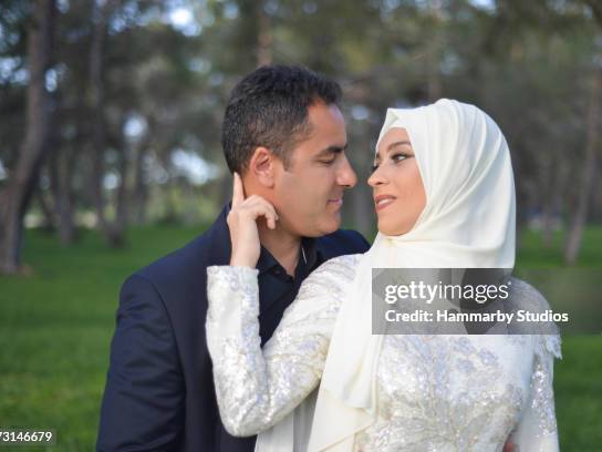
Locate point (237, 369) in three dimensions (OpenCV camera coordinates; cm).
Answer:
(-20, 44, 231)

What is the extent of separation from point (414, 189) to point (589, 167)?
840 inches

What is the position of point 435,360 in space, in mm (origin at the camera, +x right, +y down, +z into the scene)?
(438, 437, 2436)

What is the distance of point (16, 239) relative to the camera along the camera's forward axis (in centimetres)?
1797

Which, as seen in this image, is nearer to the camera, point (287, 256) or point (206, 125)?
point (287, 256)

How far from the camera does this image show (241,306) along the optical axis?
96.8 inches

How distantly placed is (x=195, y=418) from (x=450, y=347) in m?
0.95

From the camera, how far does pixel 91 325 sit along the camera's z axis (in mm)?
11544

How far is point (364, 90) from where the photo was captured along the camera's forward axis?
2749 cm

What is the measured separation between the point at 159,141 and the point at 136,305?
126 ft

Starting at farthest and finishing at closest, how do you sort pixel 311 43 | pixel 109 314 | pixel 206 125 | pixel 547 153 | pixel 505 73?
1. pixel 206 125
2. pixel 547 153
3. pixel 505 73
4. pixel 311 43
5. pixel 109 314

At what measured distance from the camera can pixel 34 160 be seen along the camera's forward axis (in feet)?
55.3

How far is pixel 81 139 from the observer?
97.1 feet

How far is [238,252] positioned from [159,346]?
43cm

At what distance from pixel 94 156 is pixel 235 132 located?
25742mm

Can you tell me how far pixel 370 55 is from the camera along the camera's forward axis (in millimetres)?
20664

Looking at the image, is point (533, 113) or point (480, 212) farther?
point (533, 113)

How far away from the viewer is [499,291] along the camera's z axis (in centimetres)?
259

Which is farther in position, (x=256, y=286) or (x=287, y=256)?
(x=287, y=256)

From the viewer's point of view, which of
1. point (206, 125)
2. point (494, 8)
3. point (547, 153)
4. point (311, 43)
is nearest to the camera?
point (494, 8)

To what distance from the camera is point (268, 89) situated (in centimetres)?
313

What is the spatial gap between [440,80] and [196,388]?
20671 millimetres

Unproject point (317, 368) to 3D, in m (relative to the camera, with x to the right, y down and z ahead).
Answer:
(0.05, 0.47, 2.46)
